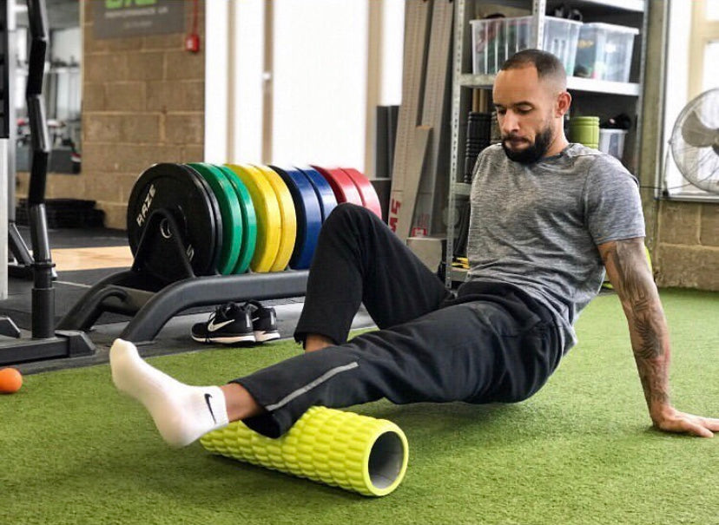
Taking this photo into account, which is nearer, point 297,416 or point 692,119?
point 297,416

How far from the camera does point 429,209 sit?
5.25 metres

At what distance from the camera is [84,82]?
8.20m

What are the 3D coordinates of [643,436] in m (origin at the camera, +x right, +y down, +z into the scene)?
(0.63, 0.39, 2.21)

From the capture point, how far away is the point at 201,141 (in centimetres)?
719

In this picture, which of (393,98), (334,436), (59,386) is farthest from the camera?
(393,98)

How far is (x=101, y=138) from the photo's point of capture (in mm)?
8109

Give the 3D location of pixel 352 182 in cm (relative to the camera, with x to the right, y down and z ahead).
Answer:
(-3, -30, 372)

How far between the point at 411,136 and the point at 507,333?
3.31 meters

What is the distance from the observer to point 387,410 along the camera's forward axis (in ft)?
7.97

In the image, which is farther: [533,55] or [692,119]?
[692,119]

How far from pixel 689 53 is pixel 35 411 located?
4.06 m

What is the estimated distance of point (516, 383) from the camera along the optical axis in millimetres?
2178

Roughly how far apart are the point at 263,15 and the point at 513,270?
5.12 meters

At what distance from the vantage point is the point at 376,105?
6.11 m

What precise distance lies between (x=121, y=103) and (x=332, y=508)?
6.68m

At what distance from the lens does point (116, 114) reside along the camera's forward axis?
7938mm

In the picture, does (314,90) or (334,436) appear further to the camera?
(314,90)

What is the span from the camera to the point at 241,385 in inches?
68.2

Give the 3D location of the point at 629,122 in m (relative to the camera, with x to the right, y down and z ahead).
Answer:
(1.40, -0.73, 5.16)

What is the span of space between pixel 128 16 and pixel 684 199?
15.3 feet

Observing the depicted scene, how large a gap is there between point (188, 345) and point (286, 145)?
3.75 meters

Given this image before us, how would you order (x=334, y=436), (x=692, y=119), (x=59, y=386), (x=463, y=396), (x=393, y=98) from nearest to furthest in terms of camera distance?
1. (x=334, y=436)
2. (x=463, y=396)
3. (x=59, y=386)
4. (x=692, y=119)
5. (x=393, y=98)
